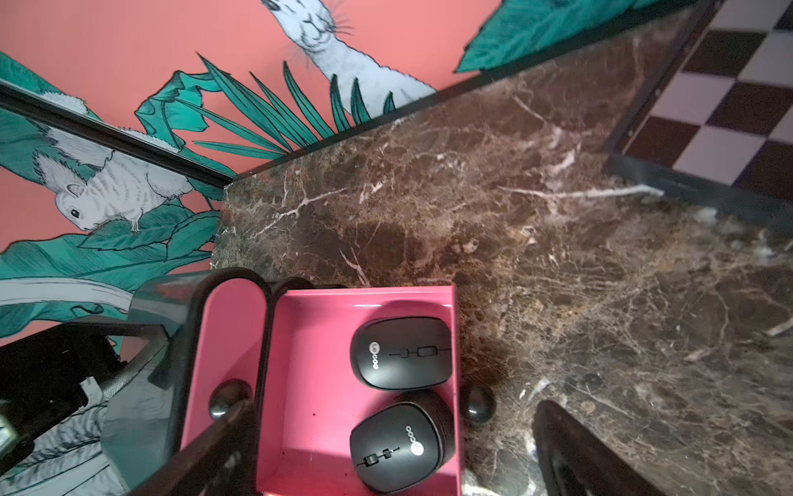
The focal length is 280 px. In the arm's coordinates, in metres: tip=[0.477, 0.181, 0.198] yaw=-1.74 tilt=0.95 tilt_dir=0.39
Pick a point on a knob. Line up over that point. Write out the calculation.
Knob: at (476, 403)
Spot straight below the gripper: (521, 374)
Error right in the image ≈ -0.025 m
Error up in the image ≈ -0.018 m
Image right, in the arm's axes = (cos(yaw), sin(yaw)) = (cos(-1.74), sin(-1.74)) = (-0.168, -0.986)
Image up, in the arm's axes = (-sin(yaw), cos(yaw)) = (0.986, -0.168)
Move = error right * image right + error up * image up = -0.025 * (-0.168, -0.986) + (-0.018) * (0.986, -0.168) = (-0.014, 0.028) m
Goal = tip + move = (0.477, 0.181) + (-0.014, 0.028) = (0.463, 0.209) m
Distance to move = sqrt((-0.014)^2 + 0.028^2) = 0.031 m
Already lined up (within 0.02 m)? 0.031 >= 0.02, so no
